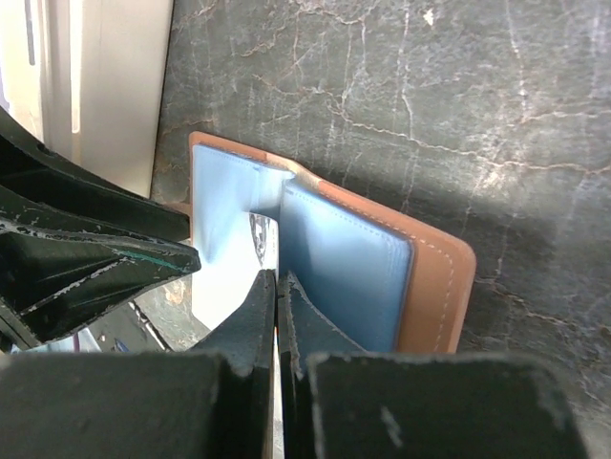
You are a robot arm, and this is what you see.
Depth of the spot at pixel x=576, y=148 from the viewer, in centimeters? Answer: 9.2cm
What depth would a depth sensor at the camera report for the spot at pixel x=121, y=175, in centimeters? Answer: 23.8cm
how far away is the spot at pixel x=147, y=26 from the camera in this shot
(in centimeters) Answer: 19.7cm
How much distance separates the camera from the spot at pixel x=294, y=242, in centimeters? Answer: 15.3cm
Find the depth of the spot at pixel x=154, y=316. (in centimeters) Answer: 30.7cm
